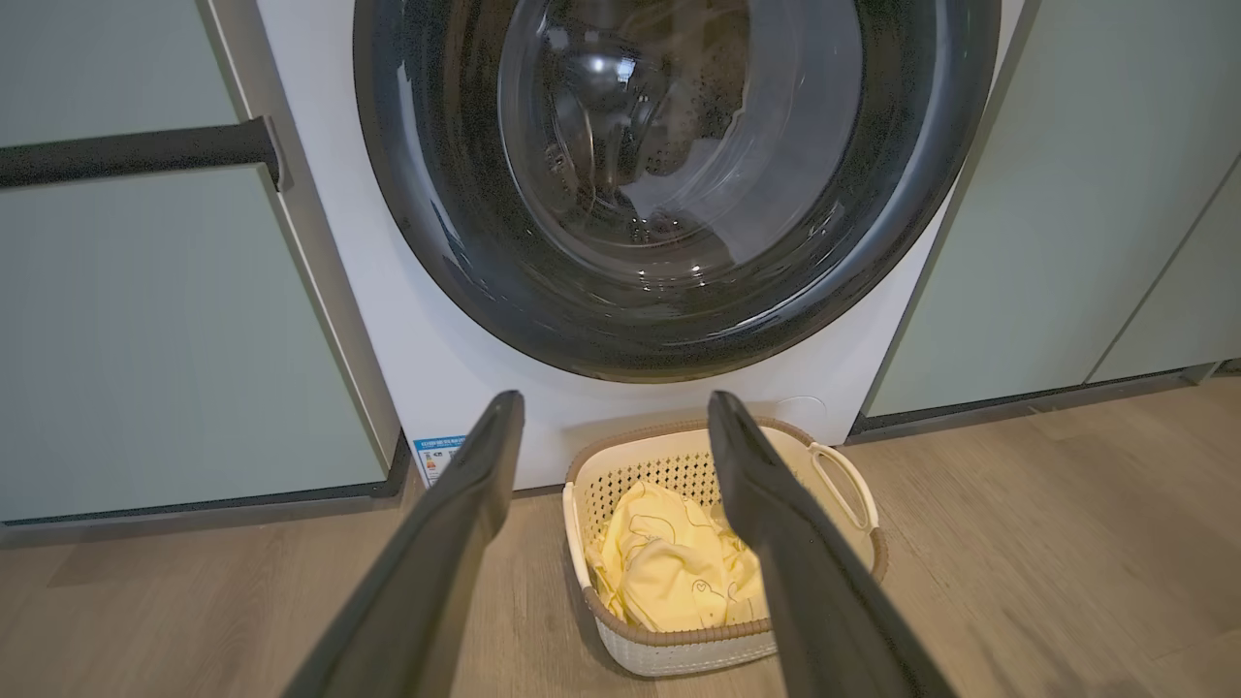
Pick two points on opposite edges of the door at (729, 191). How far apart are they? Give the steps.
True size: about 46.8 cm
Edges: (381, 191), (948, 191)
Apparent size = 948 - 381 = 567 px
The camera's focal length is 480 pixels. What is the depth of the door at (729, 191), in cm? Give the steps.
Distance = focal length * true size / apparent size = 480 * 46.8 / 567 = 39.6 cm
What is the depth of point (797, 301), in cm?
46.6
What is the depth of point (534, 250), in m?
0.421
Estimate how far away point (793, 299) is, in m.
0.465
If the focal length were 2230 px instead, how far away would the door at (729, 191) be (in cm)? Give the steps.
Distance = focal length * true size / apparent size = 2230 * 46.8 / 567 = 184.1 cm
